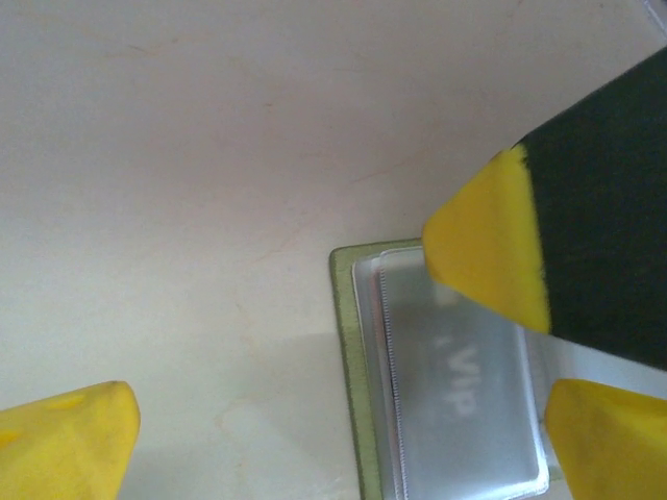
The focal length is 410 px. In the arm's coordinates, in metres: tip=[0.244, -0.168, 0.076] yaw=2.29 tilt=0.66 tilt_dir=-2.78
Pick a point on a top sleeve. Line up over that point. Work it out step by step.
Top sleeve: at (460, 413)
Where the gripper would land: (298, 369)
Offset right in the image ~ 0.058 m
Offset up in the image ~ -0.016 m
Image right, in the arm's axes = (cos(yaw), sin(yaw)) = (cos(2.29), sin(2.29)) = (-0.659, 0.752)
Image up, in the arm's axes = (-sin(yaw), cos(yaw)) = (-0.752, -0.659)
Move = offset right * image right + offset up * image up = 0.058 * (-0.659, 0.752) + (-0.016) * (-0.752, -0.659) = (-0.026, 0.054) m
Target = tip + move = (0.244, -0.168) + (-0.026, 0.054) = (0.218, -0.114) m
Distance to move = sqrt((-0.026)**2 + 0.054**2) = 0.060 m
Already lined up (within 0.02 m)? 0.060 >= 0.02, so no
